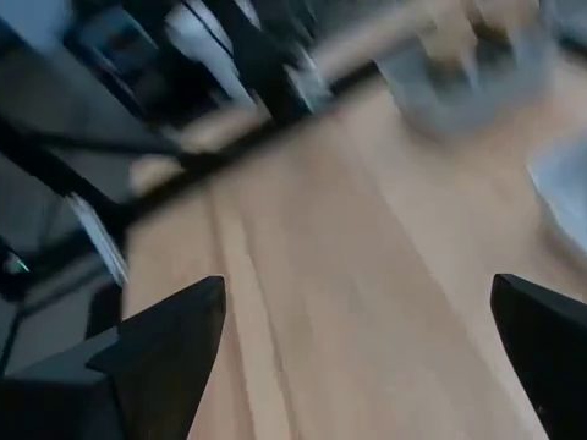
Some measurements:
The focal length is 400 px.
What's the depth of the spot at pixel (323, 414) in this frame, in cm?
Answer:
37.7 centimetres
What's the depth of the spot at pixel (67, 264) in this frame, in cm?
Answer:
76.2 centimetres
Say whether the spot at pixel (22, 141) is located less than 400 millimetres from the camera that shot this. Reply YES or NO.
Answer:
NO
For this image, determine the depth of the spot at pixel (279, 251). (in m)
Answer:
0.531 metres
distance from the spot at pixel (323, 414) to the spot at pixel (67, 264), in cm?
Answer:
60.0 centimetres
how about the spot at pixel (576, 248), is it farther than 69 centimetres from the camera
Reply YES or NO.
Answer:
NO
